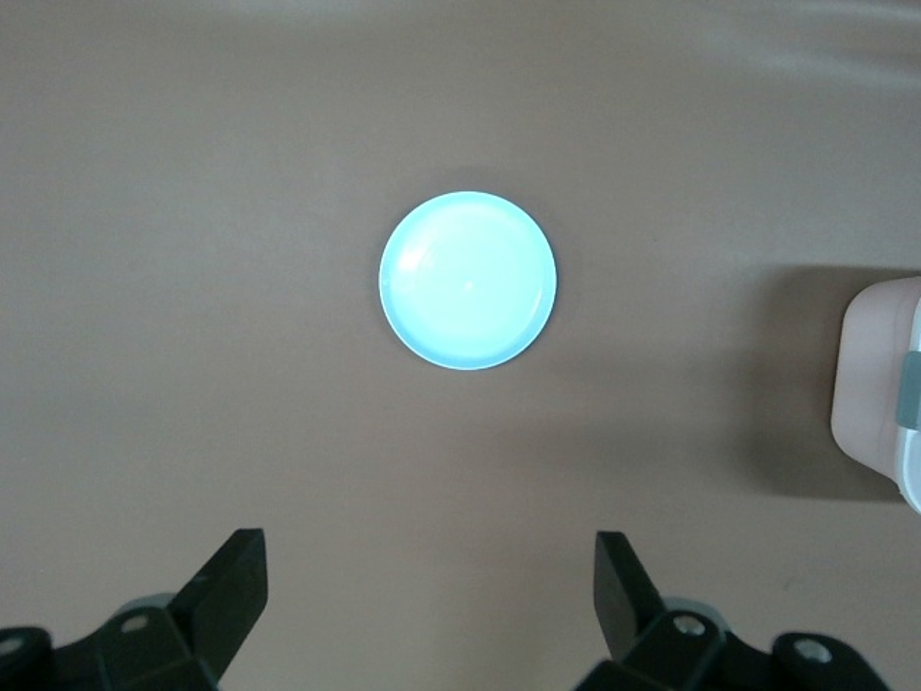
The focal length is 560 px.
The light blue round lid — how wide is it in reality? 18.5 cm
